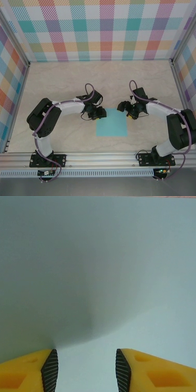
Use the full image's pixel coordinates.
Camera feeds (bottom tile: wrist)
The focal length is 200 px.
how much further forward from the fingertips to the sheet at pixel (97,255)
Tell me briefly. Close to 0.013 m.
Where do I need to move, side to side and up and down, to be pointing at the sheet at pixel (97,255)? Answer in a sentence. Shift it 0.005 m right and 0.045 m up.
